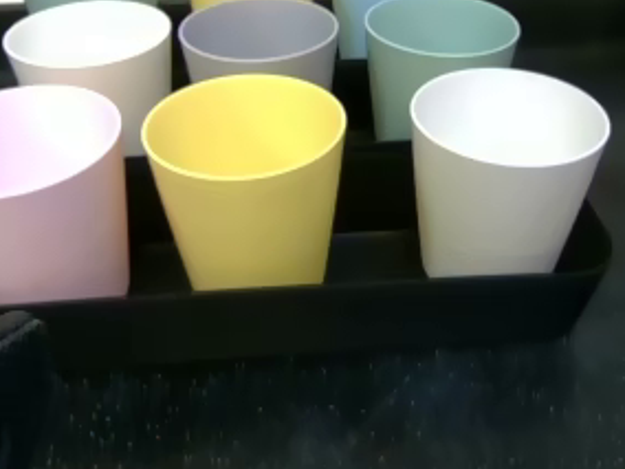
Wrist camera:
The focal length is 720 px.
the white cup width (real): 0.065 m
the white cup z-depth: 0.243 m
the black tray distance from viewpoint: 0.274 m
